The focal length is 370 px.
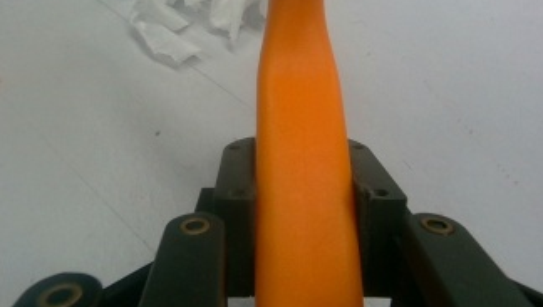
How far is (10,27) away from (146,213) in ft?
0.574

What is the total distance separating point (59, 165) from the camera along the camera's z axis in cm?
18.9

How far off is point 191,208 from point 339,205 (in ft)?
0.376

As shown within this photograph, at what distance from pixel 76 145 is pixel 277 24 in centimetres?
14.4

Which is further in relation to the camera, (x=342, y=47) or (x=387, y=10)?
(x=387, y=10)

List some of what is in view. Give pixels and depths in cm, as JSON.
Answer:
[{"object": "orange handle", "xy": [300, 198], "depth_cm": 8.2}]

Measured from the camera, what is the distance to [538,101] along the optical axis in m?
0.223

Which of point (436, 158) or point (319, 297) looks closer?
point (319, 297)

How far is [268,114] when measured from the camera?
0.093 meters

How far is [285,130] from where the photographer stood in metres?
0.090

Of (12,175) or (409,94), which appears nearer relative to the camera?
(12,175)

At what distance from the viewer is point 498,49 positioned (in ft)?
0.800

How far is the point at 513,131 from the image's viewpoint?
211 mm

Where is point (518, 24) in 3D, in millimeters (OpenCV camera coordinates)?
(173, -91, 257)

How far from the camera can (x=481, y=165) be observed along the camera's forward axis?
19.9cm

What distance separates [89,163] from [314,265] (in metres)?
0.158

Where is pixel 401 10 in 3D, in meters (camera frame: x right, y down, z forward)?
(0.093, -0.102, 0.261)

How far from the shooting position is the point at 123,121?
0.205 m
